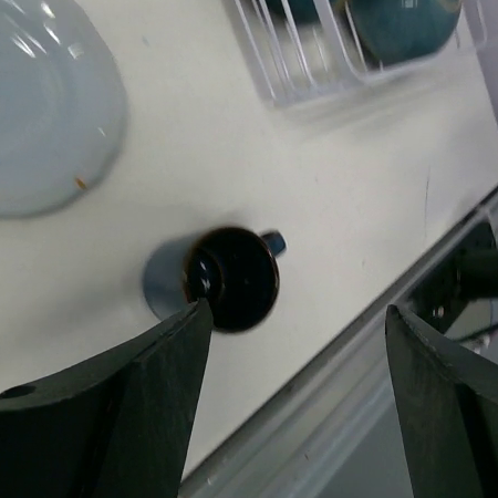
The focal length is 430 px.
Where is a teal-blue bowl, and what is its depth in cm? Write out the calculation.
Position in the image: (400, 24)
Opposite edges: (355, 28), (454, 28)
Apparent size = 454 - 355 = 99 px
Actual size ≈ 10.1 cm
Distance from the camera = focal length · actual size / apparent size = 430 · 10.1 / 99 = 43.9 cm
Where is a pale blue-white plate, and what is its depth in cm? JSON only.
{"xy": [43, 96], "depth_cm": 25.4}
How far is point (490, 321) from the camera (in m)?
0.595
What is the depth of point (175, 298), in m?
0.244
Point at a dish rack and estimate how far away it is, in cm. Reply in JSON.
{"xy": [301, 62], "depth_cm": 40.3}
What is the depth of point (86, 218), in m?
0.272
